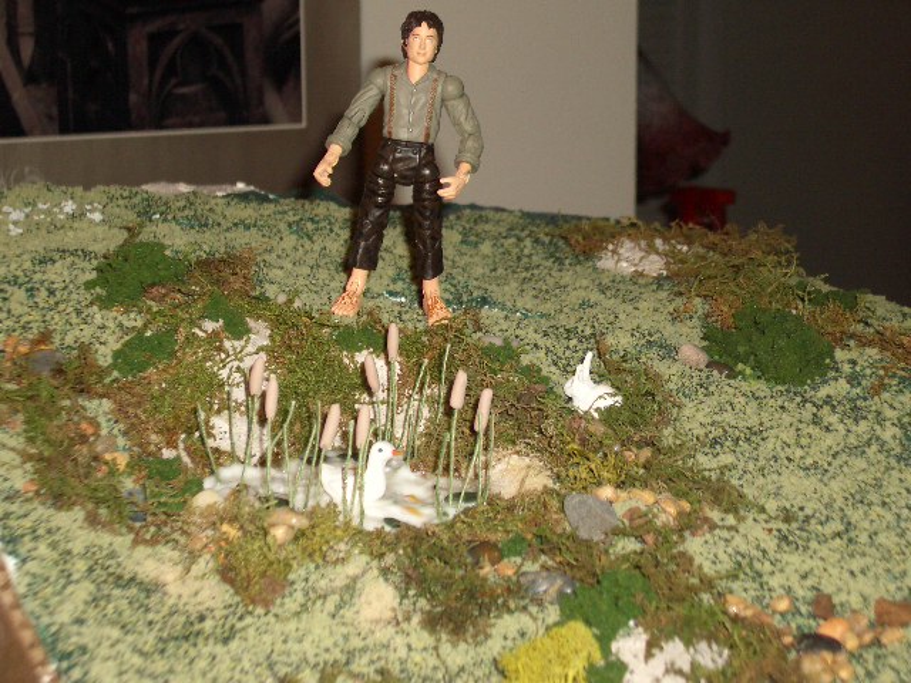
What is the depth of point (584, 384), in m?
0.688
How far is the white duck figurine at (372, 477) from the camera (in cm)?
59.7
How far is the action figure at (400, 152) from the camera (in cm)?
74.0
